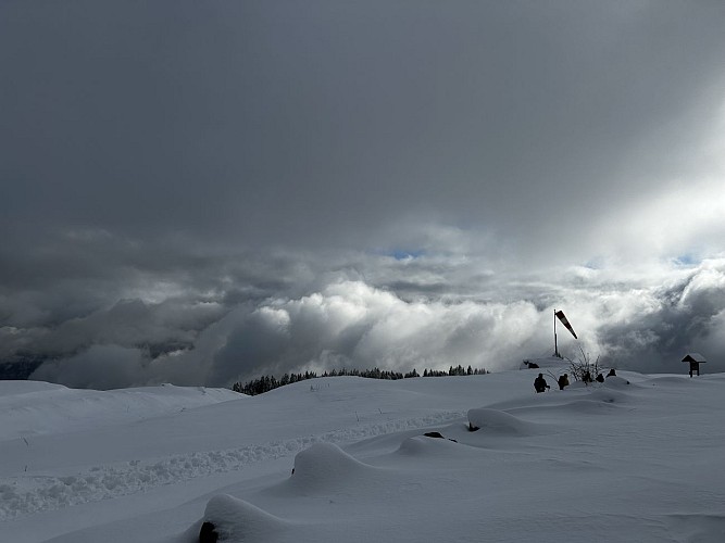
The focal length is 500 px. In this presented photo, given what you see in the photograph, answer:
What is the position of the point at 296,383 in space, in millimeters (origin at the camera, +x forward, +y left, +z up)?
(24500, 3258, -5527)

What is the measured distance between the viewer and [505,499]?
3746 mm

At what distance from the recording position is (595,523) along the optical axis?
121 inches

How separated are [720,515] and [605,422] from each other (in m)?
4.40

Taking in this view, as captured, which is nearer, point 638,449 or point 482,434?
point 638,449

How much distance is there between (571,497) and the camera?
11.7 ft

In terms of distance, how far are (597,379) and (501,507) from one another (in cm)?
1201

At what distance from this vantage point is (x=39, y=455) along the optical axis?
36.9 ft

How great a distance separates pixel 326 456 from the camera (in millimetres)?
4973

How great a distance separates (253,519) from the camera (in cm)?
361

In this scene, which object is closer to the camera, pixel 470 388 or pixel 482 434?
pixel 482 434

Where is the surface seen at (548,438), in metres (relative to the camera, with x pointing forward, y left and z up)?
(6.32, -2.35, -2.11)

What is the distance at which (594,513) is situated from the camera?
127 inches

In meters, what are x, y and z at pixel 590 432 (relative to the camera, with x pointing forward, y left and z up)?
(6.43, -2.94, -2.08)

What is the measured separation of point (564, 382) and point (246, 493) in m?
12.1

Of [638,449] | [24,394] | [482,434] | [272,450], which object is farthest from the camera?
[24,394]

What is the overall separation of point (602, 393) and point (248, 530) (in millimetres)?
8098

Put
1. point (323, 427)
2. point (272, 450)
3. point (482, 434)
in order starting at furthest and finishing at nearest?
point (323, 427) → point (272, 450) → point (482, 434)

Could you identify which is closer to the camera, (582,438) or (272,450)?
(582,438)

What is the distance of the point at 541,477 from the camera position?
14.6ft

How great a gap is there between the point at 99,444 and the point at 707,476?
1266 cm

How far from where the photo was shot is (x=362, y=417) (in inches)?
603

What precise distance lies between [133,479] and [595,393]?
8841mm
